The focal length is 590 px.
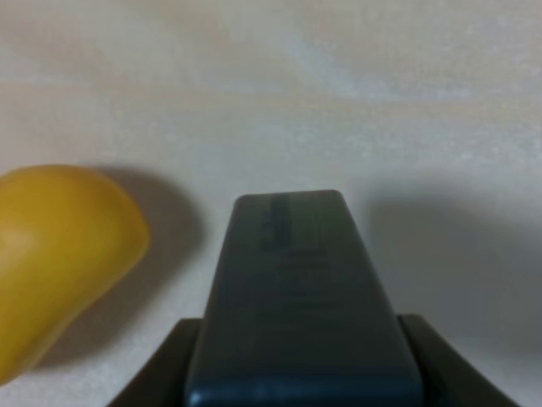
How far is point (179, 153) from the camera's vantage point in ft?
0.799

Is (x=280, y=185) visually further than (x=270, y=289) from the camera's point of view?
Yes

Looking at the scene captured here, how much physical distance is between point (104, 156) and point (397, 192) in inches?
4.78

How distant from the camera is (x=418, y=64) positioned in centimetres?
22.7

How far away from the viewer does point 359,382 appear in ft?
0.282

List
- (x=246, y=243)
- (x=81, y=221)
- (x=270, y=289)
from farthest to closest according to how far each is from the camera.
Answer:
1. (x=81, y=221)
2. (x=246, y=243)
3. (x=270, y=289)

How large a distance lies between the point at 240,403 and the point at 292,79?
16.7cm

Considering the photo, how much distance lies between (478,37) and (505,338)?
0.398ft

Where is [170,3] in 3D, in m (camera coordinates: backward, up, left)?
(-0.232, 0.077, 0.039)

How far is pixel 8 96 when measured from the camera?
24.6 cm

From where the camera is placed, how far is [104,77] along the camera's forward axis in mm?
240

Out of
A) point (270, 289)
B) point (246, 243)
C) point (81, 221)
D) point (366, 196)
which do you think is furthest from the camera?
point (366, 196)

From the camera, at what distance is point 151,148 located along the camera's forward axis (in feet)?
0.802

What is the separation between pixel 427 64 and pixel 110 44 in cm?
12.4

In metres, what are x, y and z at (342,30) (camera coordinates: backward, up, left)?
(-0.227, 0.066, -0.027)

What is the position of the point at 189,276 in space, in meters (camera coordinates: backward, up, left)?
(-0.254, -0.031, 0.035)

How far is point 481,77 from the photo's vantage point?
226mm

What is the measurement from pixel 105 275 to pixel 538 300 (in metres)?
0.171

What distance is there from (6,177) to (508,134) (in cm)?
19.2

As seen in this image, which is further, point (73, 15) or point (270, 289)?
point (73, 15)

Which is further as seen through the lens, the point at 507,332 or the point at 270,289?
the point at 507,332

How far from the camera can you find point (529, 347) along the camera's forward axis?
0.109 m

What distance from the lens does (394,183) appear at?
23.7 cm
